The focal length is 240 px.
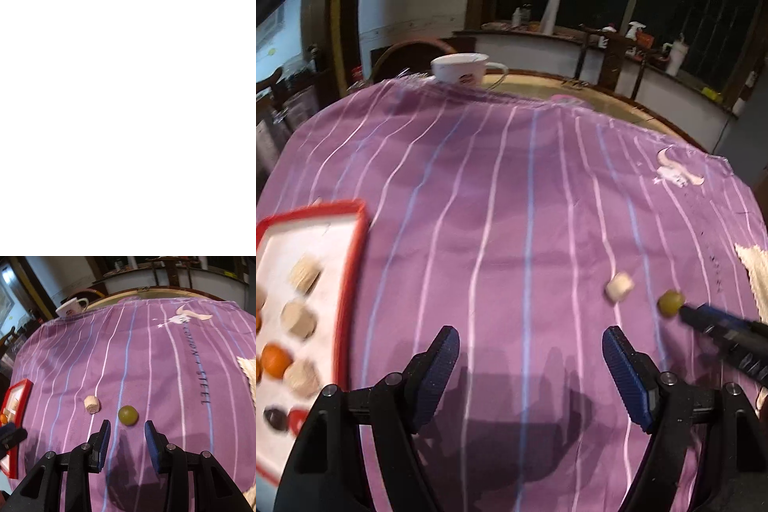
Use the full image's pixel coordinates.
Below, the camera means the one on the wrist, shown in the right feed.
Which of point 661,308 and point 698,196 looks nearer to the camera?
point 661,308

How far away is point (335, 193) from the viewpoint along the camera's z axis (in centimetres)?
24.3

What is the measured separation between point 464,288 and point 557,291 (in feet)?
0.262

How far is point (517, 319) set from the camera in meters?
0.190

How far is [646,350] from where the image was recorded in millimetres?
180

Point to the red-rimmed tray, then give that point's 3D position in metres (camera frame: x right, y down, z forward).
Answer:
(353, 271), at (-0.140, 0.012, 0.181)

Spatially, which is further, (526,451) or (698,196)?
(698,196)

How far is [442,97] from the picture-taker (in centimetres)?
35.3

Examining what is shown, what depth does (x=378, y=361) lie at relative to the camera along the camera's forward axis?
158mm

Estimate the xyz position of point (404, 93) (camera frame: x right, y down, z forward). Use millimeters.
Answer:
(-192, -281, 319)

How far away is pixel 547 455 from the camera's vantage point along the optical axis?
0.130 m

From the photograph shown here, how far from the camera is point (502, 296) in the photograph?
0.200 metres

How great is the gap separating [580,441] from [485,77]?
83.1cm

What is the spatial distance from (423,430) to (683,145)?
2.169ft

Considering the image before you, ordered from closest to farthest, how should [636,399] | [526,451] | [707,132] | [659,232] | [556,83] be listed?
[636,399]
[526,451]
[659,232]
[556,83]
[707,132]

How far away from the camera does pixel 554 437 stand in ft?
0.455

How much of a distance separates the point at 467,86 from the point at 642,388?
1.541 ft

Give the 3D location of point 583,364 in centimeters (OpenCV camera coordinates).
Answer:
(5.6, 8.6, 17.2)
